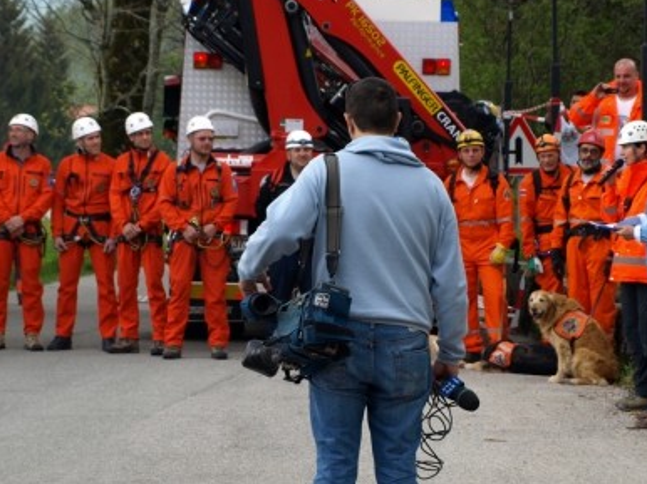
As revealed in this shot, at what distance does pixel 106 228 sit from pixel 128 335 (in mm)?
1020

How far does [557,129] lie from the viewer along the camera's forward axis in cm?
2052

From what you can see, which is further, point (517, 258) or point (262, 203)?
point (517, 258)

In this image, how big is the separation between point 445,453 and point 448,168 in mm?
6599

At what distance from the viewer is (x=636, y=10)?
1293 inches

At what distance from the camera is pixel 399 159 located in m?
6.62

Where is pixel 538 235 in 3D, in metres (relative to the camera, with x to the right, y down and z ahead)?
(1.94, -0.06, 15.68)

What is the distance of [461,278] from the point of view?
6.77 m

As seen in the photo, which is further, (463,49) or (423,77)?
(463,49)

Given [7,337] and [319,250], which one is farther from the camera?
[7,337]

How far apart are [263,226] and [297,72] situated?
32.9 ft

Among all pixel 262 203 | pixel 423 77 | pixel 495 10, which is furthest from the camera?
pixel 495 10

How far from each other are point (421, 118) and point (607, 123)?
1750 mm

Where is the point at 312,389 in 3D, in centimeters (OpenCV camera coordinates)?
(-4, 56, 665)

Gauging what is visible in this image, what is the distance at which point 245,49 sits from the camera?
16.5 m

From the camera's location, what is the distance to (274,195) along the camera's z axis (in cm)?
1494

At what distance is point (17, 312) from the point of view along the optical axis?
65.0 ft

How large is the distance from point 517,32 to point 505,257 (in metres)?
17.0

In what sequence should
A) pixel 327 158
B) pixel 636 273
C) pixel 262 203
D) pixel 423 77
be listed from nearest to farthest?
1. pixel 327 158
2. pixel 636 273
3. pixel 262 203
4. pixel 423 77

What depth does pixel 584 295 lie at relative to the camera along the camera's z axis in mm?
14797

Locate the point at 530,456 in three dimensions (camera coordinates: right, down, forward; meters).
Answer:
(1.19, 1.24, 10.03)

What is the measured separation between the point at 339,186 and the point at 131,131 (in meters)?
9.46

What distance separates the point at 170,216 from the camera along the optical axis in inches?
600
